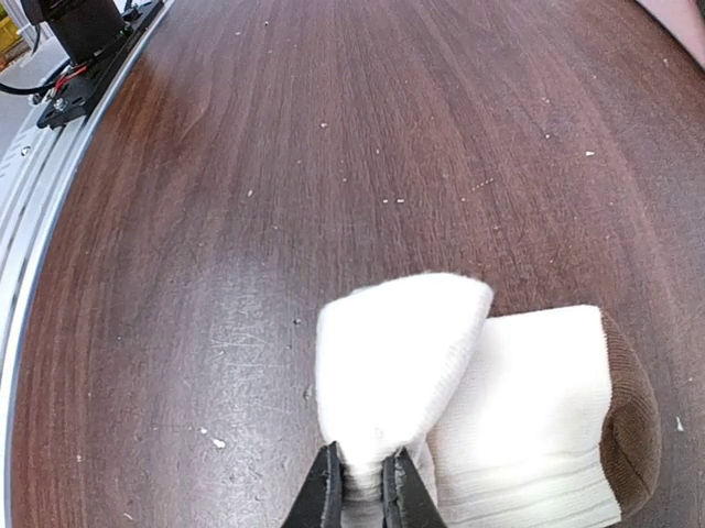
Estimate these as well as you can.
Pixel [384, 161] lies at roughly 15 cm from the camera.
The distance from the camera to pixel [611, 141] comes out to 15 cm.
Relative to the camera, pixel [268, 332] sits at a depth of 13 cm.
The estimated distance from pixel [384, 161] to pixel [268, 332] is 8 cm.
